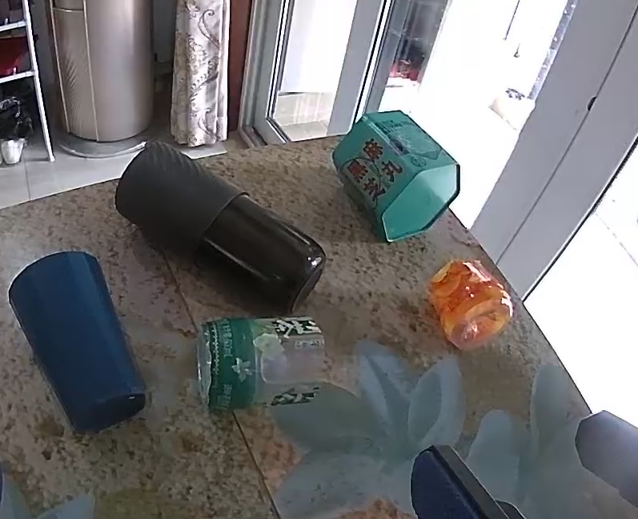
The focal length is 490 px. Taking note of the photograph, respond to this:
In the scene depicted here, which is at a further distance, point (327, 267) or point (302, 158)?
point (302, 158)

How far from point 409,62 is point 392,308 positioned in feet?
6.015

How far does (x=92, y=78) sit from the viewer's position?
4.692ft

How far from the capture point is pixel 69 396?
0.274m

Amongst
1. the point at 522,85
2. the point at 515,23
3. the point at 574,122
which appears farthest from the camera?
the point at 522,85

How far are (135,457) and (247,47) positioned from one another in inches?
61.57

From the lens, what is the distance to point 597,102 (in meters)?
0.643

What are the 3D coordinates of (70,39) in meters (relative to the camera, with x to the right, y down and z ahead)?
(-0.754, -0.734, 1.322)

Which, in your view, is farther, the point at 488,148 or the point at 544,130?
the point at 488,148

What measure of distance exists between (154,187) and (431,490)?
34.0 cm

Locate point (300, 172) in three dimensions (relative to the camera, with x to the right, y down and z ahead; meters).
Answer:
(-0.019, -0.097, 0.546)

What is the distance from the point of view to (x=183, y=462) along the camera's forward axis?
12.34 inches

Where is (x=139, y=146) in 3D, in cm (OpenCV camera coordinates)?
(-63.1, -42.2, 166.3)

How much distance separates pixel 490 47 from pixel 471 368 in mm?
1909

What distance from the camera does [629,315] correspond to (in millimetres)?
886

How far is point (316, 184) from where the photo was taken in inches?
21.19

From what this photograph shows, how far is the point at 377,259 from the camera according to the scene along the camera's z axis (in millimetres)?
485

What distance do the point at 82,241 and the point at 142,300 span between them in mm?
91

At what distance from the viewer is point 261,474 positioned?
0.323m

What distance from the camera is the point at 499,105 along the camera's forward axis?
2.218 metres

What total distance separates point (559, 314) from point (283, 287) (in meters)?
0.751

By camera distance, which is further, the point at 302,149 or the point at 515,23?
the point at 515,23

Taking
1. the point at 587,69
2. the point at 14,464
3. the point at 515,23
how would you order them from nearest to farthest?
the point at 14,464, the point at 587,69, the point at 515,23
